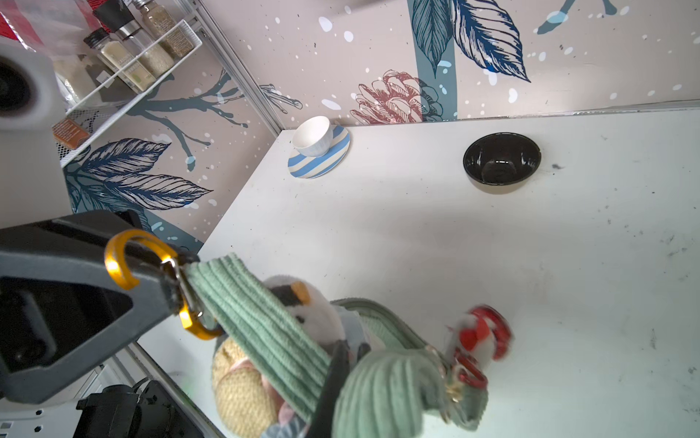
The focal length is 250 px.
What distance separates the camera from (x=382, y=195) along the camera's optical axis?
0.55 m

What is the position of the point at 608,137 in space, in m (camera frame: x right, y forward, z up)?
(0.446, 0.421, 0.131)

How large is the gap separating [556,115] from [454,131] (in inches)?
7.83

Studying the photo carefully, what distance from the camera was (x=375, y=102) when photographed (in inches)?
27.04

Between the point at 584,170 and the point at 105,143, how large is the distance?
97.2cm

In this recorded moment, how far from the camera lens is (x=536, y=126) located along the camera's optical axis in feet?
1.60

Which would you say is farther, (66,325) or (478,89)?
(478,89)

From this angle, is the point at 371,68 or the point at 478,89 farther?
the point at 371,68

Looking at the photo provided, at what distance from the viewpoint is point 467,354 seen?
0.710 ft

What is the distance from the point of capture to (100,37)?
1.552 feet

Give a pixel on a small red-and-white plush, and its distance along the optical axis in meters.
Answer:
(482, 334), 0.222 meters

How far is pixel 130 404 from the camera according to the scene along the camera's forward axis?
393mm

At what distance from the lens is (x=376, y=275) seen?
45.6cm

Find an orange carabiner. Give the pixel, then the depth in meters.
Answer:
[120,262], 0.086 meters

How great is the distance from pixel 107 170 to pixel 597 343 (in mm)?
946

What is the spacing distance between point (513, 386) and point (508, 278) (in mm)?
133

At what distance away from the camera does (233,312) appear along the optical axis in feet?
0.30

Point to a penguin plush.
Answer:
(319, 307)

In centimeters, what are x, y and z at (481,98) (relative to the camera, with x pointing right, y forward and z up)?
(30.2, 56.2, 25.7)

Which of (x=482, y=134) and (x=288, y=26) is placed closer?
(x=482, y=134)
